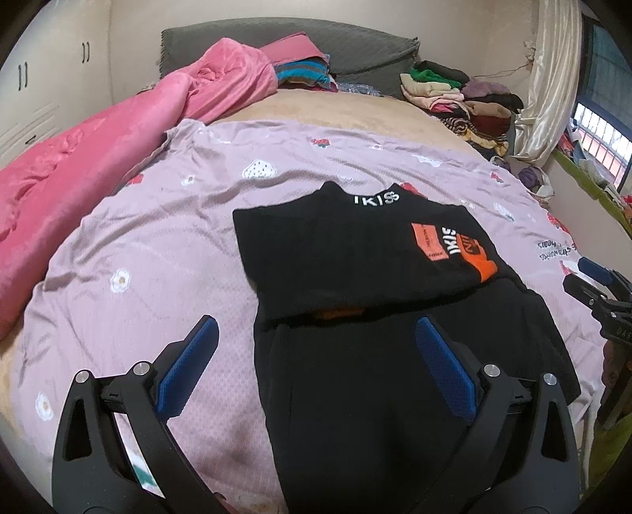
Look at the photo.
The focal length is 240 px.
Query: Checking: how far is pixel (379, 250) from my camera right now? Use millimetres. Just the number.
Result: 295
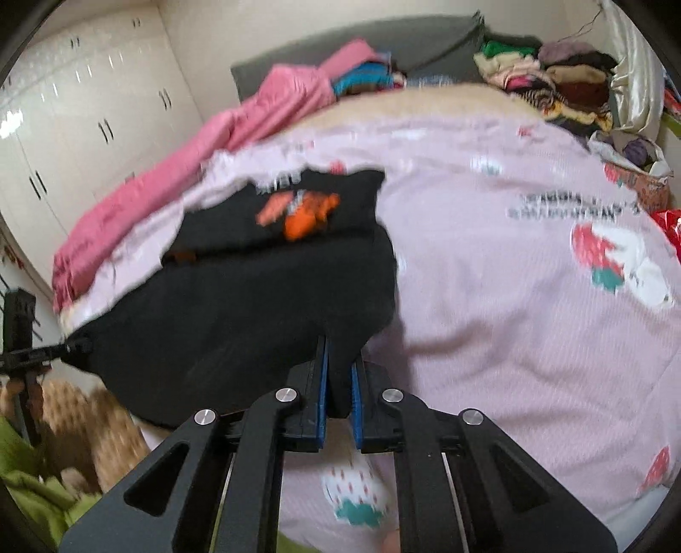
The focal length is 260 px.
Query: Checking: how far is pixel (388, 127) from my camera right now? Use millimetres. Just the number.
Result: 603
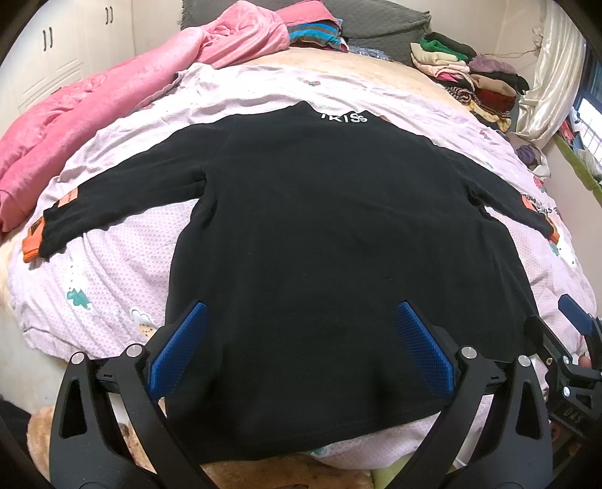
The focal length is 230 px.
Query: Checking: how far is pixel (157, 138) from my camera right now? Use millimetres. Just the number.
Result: 308
